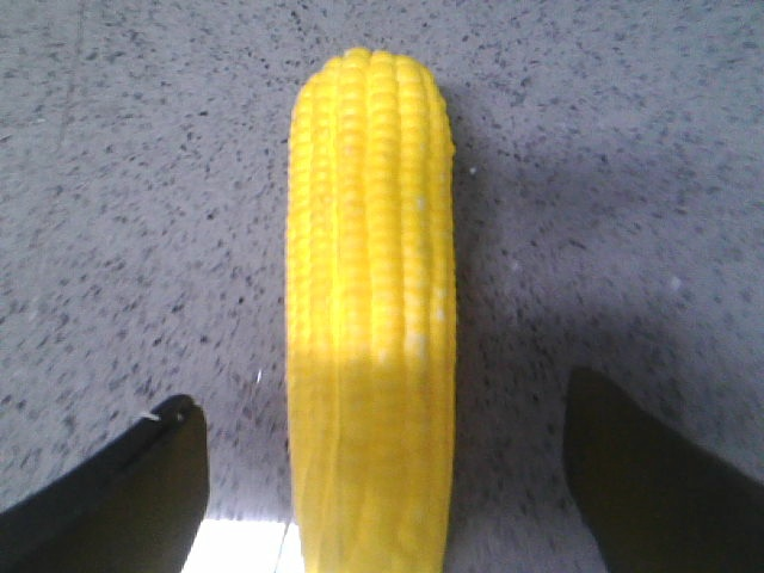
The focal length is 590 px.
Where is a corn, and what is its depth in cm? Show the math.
Position in the image: (370, 223)
Endpoints: (287, 310), (455, 310)
Span in pixels = 455 - 287 = 168 px
True span ≈ 4.7 cm
Distance = focal length · true span / span in pixels = 590 · 4.7 / 168 = 16.5 cm
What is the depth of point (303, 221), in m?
0.164
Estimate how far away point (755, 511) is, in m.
0.071
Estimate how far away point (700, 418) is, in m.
0.192
